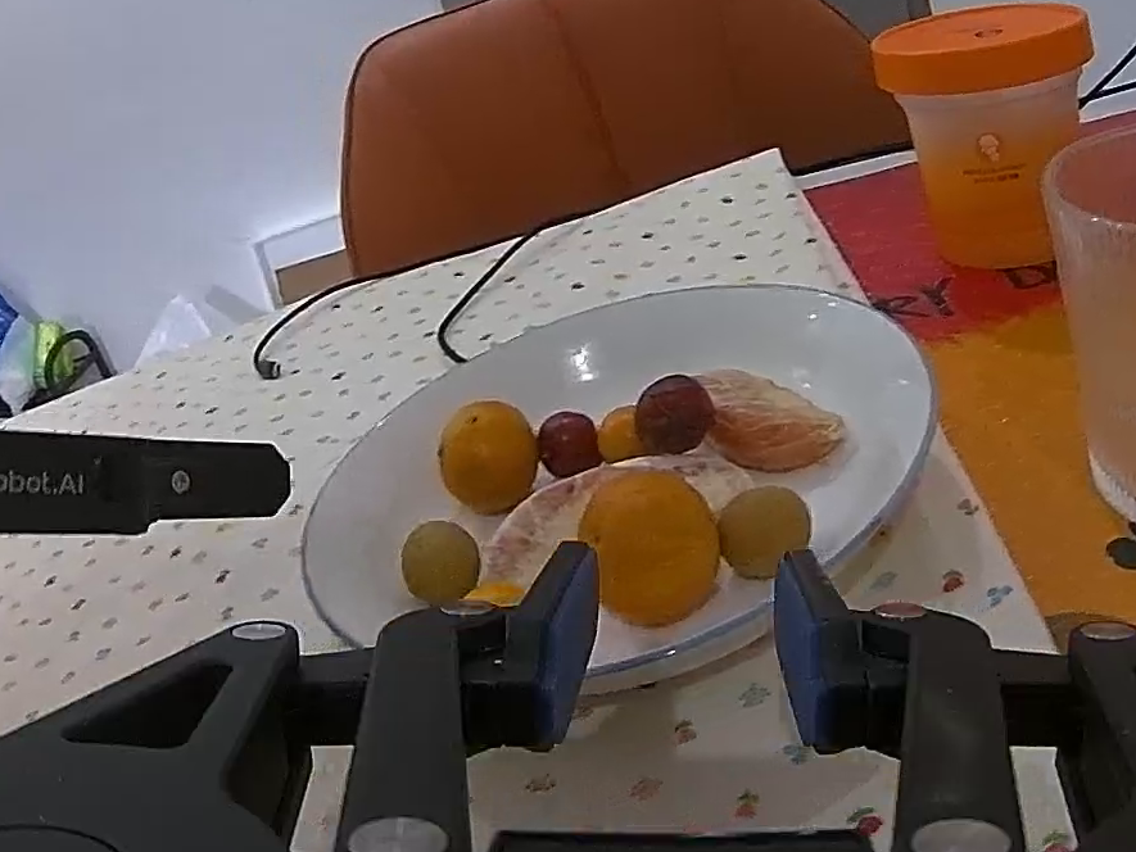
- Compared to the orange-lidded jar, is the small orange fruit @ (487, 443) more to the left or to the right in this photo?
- left
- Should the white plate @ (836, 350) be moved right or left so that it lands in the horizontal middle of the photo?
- left
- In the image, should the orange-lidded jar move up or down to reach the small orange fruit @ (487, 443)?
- down
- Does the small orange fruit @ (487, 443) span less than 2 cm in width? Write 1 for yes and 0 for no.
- 0
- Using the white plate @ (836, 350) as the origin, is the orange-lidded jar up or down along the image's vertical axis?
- up
